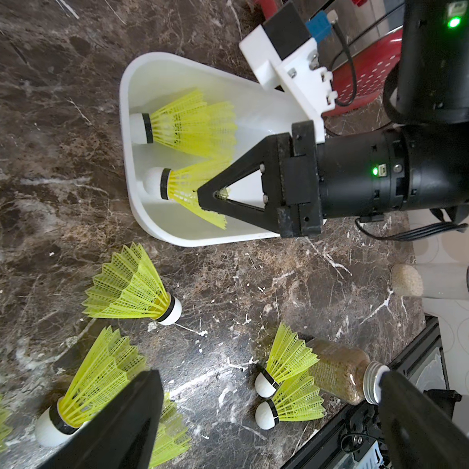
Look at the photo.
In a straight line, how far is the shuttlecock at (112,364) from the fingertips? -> Roughly 15.6 centimetres.
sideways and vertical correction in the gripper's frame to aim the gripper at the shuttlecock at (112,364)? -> 11.5 centimetres to the left / 7.9 centimetres down.
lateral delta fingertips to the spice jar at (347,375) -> 9.4 centimetres to the right.
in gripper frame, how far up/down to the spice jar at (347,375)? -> 19.4 centimetres down.
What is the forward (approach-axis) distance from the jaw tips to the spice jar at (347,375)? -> Roughly 14.5 centimetres.
